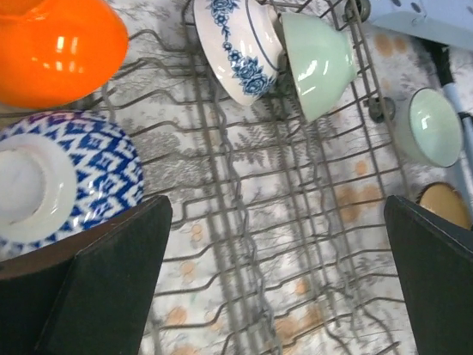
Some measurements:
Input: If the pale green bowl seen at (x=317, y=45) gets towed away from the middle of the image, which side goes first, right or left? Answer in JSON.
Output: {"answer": "right"}
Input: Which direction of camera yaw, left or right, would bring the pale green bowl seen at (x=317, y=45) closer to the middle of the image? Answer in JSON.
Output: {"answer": "right"}
